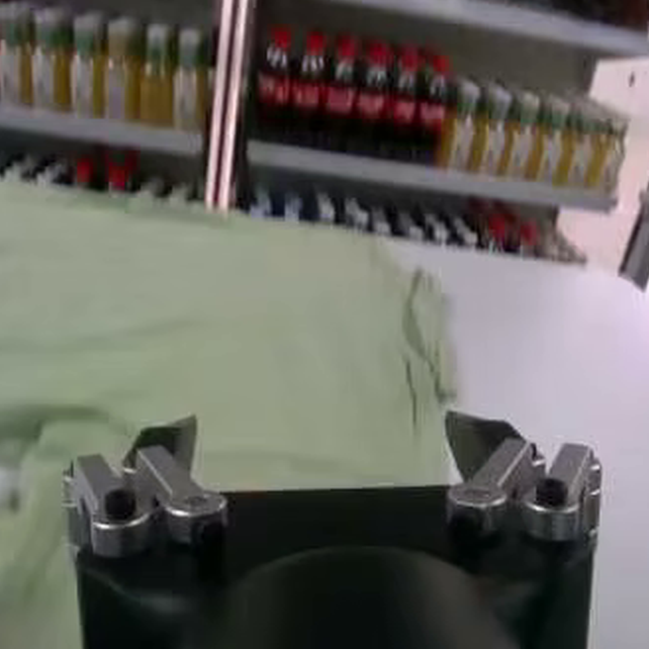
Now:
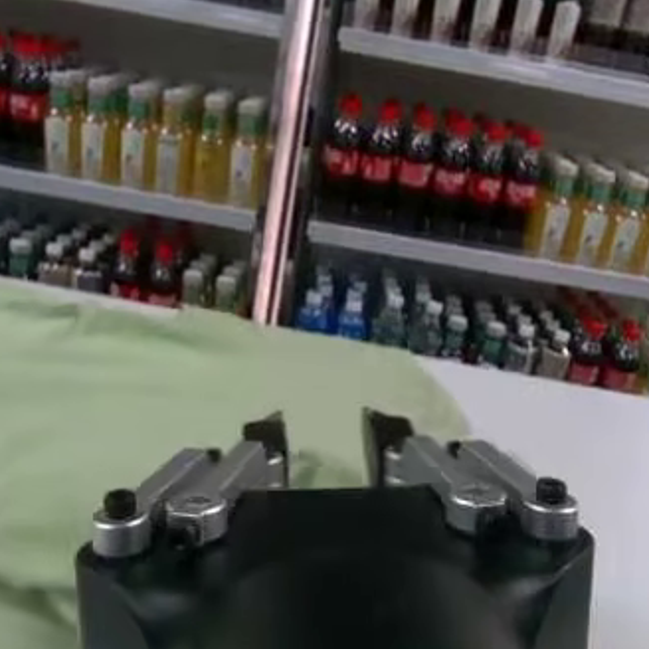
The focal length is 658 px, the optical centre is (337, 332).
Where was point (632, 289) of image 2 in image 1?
[528, 196]
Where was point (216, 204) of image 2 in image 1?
[163, 129]
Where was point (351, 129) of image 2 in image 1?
[282, 58]
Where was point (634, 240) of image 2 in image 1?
[528, 153]
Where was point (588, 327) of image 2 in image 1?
[493, 230]
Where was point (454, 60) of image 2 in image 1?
out of view
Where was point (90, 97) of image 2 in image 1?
[36, 29]
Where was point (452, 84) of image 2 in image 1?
[369, 14]
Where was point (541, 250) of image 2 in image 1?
[450, 163]
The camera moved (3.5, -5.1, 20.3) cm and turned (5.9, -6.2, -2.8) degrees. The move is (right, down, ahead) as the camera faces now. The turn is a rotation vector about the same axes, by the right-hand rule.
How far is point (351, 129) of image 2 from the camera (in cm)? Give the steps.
Same point in image 1: (282, 58)
Lens distortion: small
Corrected for the turn = (282, 58) rotated by (-5.9, 6.2, 2.8) degrees = (365, 134)
Shift in x = 365 - 351 = 14 px
Pixels from centre = 365 - 337 = 28 px
Depth = (focal length * move right - pixels from centre * move ahead) / shift = (658 * 3.5 - 28 * 20.3) / 14 = (2303 - 568.4) / 14 = 1734.6 / 14 = 123.9 cm
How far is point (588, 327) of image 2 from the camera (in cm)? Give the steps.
Same point in image 1: (493, 230)
Lens distortion: small
Corrected for the turn = (493, 230) rotated by (-5.9, 6.2, 2.8) degrees = (572, 306)
Shift in y = 306 - 327 = -21 px
Pixels from centre = 306 - 332 = -26 px
Depth = (focal length * move down - pixels from centre * move ahead) / shift = (658 * (-5.1) - (-26) * 20.3) / (-21) = (-3355.8 - (-527.8)) / (-21) = -2828 / (-21) = 134.7 cm
